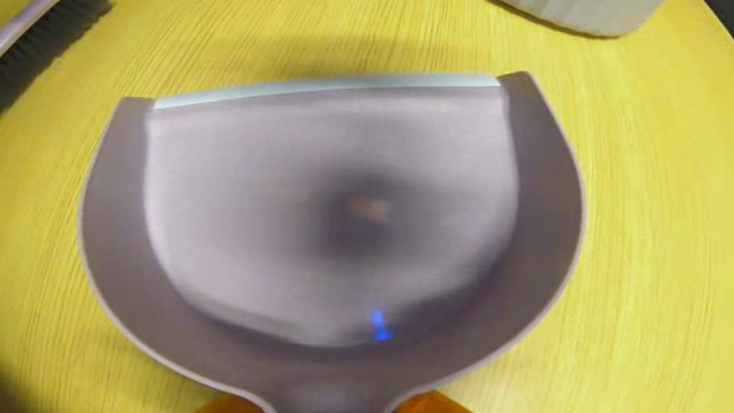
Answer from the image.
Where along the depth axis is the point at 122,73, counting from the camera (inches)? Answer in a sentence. That's 7.6 inches.
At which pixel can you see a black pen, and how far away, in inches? I can't spot any black pen.
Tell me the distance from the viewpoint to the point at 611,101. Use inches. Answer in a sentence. It's roughly 7.6 inches from the lens.
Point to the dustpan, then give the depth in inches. 327,214, 6.5 inches
